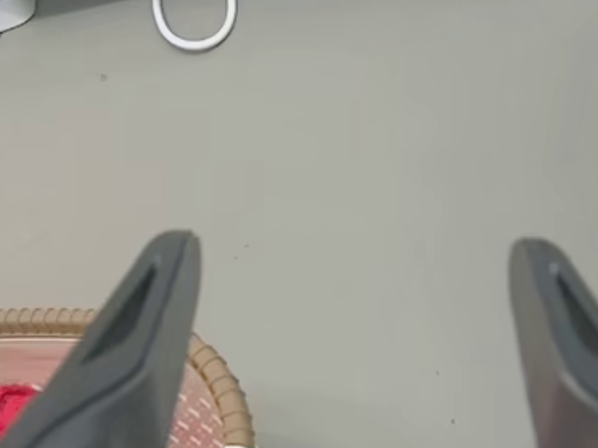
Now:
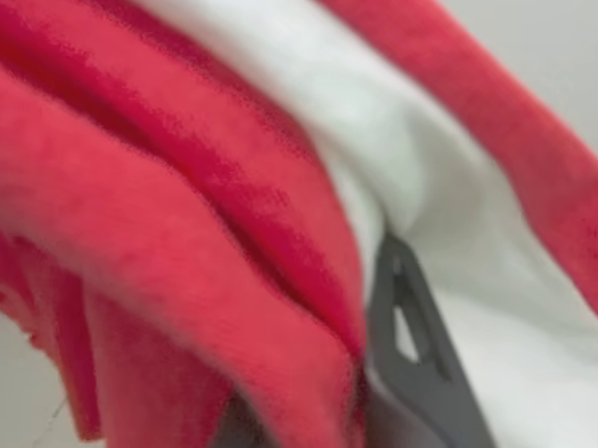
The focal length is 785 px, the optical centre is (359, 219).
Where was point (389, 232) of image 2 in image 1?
moved
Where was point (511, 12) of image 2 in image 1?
out of view
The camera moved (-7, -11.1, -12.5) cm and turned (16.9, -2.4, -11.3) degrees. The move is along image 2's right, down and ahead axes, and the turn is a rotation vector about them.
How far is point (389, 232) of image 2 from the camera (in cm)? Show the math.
In image 1: it moved, so can't triangulate
Depth ≈ 9.1 cm
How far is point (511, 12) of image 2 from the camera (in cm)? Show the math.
In image 1: out of view, so can't triangulate
Depth ≈ 64.1 cm
